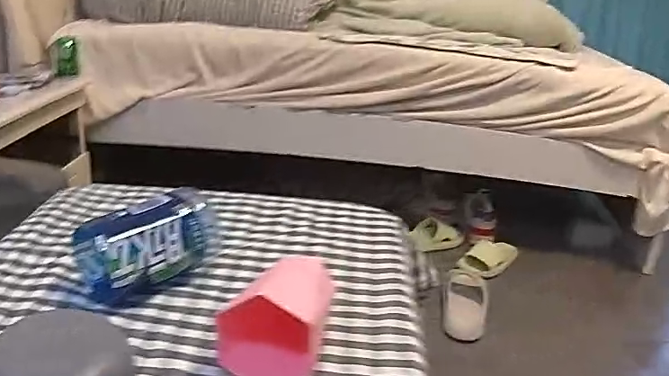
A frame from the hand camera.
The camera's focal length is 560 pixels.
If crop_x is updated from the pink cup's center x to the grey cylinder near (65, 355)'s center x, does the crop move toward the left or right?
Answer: left
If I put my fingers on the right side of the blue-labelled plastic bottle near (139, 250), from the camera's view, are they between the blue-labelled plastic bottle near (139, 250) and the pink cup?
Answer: yes
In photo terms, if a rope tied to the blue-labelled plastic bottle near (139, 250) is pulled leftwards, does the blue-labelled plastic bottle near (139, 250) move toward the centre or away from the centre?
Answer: away from the centre
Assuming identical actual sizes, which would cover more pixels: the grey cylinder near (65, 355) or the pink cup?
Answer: the grey cylinder
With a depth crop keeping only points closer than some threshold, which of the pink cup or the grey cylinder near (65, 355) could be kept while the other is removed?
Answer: the grey cylinder
